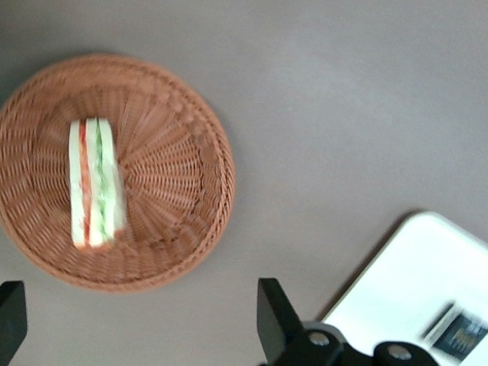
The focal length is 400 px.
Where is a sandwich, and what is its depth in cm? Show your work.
Position in the image: (95, 181)
Opposite edges: (95, 118), (99, 246)
Size in the image = √((99 - 95)² + (246 - 118)²) = 128 px
True size ≈ 14.9 cm
Distance = focal length · true size / size in the image = 400 · 14.9 / 128 = 46.6 cm
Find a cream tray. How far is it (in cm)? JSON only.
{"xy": [407, 283], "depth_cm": 56.6}
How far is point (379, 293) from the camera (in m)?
0.570
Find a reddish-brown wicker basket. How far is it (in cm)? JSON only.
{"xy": [170, 209], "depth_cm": 52.4}
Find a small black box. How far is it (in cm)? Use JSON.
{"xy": [459, 333], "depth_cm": 57.3}
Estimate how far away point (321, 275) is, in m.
0.566
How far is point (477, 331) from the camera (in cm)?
57.2
